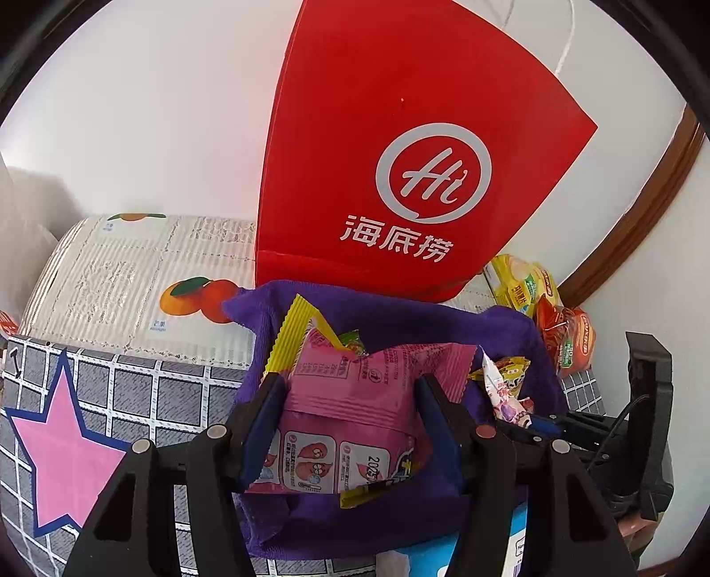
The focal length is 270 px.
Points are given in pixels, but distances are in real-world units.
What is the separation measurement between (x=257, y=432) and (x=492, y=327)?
0.950 ft

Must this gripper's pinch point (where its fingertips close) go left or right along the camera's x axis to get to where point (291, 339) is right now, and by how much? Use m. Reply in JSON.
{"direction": "left", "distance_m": 0.026}

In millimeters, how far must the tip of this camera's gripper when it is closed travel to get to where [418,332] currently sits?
149

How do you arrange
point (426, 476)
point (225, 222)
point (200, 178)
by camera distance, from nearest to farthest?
point (426, 476) < point (200, 178) < point (225, 222)

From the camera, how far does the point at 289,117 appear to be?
0.123 m

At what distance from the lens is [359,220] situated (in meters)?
0.197

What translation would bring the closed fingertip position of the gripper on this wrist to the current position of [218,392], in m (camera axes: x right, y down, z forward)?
(-0.101, 0.030, 0.054)

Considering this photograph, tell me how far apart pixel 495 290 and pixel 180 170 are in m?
0.446

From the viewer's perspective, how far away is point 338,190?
172 mm

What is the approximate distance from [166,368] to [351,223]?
0.185 m

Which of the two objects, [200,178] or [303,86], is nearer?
[303,86]

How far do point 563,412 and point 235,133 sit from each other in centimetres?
47.4

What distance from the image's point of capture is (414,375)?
11.0cm

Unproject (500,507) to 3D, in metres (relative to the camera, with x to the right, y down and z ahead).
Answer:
(0.035, 0.046, 0.043)

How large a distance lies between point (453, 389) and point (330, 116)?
0.522 feet

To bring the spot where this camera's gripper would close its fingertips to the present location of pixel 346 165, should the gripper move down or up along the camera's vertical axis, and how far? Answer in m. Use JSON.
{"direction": "up", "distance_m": 0.124}

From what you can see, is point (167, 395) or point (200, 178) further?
point (200, 178)

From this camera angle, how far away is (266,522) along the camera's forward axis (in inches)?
4.52

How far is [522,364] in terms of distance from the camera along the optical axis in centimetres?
22.0

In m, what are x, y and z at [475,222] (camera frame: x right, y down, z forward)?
(0.103, -0.070, 0.199)

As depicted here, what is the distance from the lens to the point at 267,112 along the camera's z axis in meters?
0.203

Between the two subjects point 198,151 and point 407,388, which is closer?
point 407,388

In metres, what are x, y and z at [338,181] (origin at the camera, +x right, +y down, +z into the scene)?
(-0.008, -0.083, 0.165)

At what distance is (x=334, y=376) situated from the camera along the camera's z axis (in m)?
0.102

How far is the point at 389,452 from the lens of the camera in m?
0.094

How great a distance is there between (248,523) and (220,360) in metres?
0.131

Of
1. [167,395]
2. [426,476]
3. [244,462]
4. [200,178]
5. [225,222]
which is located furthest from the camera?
[225,222]
